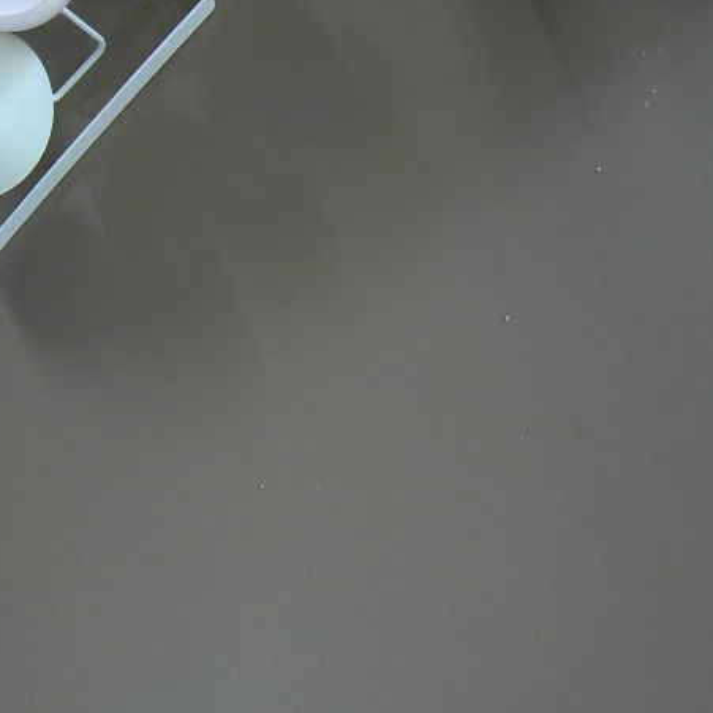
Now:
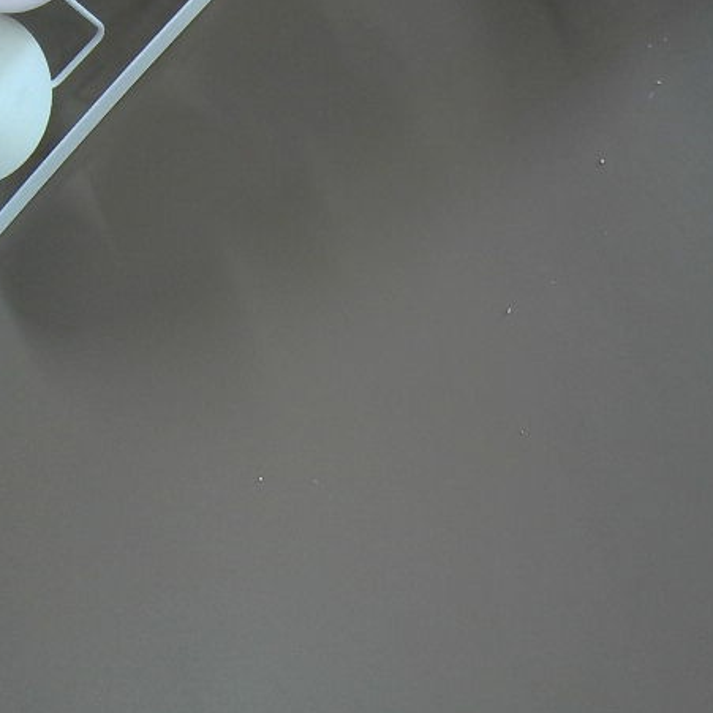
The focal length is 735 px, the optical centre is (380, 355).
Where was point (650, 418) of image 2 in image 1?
[648, 424]
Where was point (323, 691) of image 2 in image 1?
[324, 698]
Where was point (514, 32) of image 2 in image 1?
[510, 43]
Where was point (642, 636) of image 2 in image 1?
[642, 641]
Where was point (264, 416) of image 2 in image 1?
[265, 424]
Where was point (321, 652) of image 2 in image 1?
[323, 658]
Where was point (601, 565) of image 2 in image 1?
[600, 571]
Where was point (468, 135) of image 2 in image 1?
[465, 144]
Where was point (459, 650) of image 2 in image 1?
[459, 656]
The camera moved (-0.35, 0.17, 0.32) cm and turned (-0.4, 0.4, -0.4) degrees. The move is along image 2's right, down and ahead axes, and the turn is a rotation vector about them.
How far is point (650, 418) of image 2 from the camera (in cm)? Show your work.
In image 1: (648, 424)
Lens distortion: small
Corrected for the turn = (648, 424) rotated by (0.4, -0.4, 0.4) degrees = (642, 421)
Disparity in x = 642 − 650 = -8 px, too small to triangulate
Estimated depth ≈ 38.6 cm
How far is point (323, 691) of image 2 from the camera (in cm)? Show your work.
In image 1: (324, 698)
Lens distortion: small
Corrected for the turn = (324, 698) rotated by (0.4, -0.4, 0.4) degrees = (317, 692)
Disparity in x = 317 − 323 = -6 px, too small to triangulate
Estimated depth ≈ 40.6 cm
